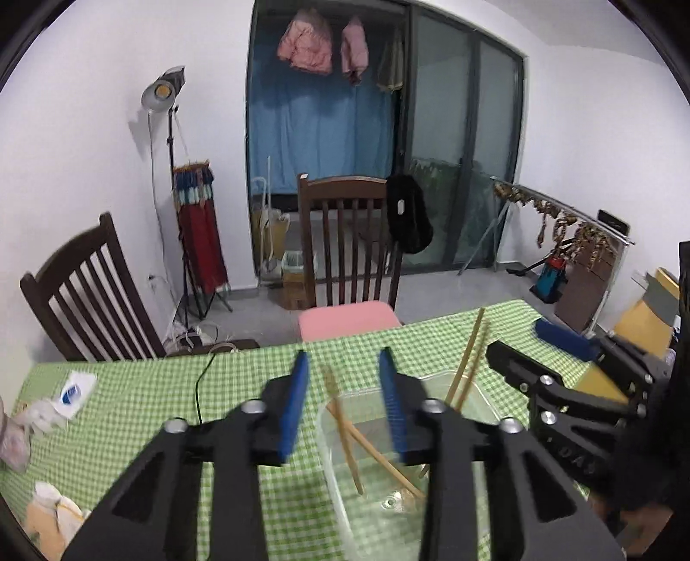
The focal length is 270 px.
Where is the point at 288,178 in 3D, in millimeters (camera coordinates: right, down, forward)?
(-579, -1210, 2647)

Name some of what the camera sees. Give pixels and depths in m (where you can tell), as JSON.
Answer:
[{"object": "black cable", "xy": [196, 395]}, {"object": "green checked cloth", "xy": [141, 389], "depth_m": 0.344}, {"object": "clear plastic container", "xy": [341, 508]}, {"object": "tissue pack", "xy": [73, 389]}]

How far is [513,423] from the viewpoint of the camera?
0.064 meters

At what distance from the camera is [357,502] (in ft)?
0.790

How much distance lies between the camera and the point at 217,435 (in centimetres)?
6.2

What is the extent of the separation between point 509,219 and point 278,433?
281.5 cm

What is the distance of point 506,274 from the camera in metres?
2.420

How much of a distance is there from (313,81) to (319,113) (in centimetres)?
38.2

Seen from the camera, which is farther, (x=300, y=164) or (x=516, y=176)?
(x=300, y=164)

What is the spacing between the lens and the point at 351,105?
2314 millimetres

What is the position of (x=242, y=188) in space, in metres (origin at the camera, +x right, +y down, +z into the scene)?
(-0.604, -0.618, 1.442)

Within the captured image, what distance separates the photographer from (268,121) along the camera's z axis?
7.370 feet

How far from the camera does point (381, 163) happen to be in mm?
2662

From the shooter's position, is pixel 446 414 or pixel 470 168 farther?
pixel 470 168

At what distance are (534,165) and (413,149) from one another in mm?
1297

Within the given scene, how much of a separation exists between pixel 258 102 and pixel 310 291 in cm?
231.1

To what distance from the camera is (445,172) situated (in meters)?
1.890
